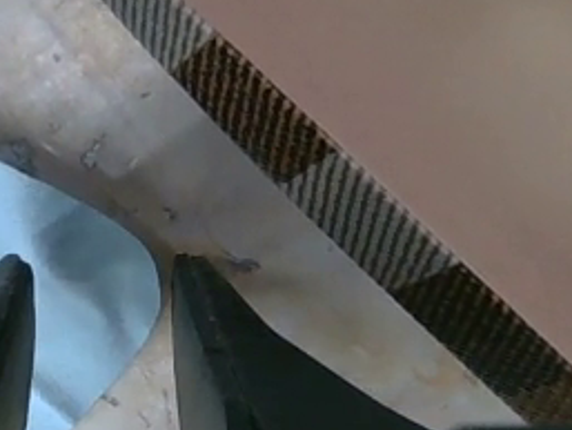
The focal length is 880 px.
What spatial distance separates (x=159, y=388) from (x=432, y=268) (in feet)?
0.270

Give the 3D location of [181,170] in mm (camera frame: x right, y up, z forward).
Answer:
(-18, 8, 146)

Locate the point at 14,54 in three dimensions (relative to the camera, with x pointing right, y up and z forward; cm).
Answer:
(-4.6, 2.7, 14.1)

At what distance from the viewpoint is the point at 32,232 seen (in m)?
0.151

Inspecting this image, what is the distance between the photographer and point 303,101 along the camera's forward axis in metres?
0.088

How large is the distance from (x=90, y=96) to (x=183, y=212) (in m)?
0.025

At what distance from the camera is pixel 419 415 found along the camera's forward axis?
158 millimetres

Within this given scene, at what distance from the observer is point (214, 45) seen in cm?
8.4

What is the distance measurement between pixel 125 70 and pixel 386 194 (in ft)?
0.221

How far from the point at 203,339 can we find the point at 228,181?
4.4 cm

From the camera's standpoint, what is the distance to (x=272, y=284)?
0.498 ft

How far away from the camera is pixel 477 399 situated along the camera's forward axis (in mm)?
156

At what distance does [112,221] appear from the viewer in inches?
5.89

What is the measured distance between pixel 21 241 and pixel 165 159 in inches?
1.23

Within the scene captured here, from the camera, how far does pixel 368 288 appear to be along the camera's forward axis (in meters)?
0.151

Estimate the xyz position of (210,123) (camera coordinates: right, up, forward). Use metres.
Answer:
(-0.013, 0.015, 0.143)

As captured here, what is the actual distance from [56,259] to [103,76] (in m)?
0.034

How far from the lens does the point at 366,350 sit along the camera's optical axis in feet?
0.507
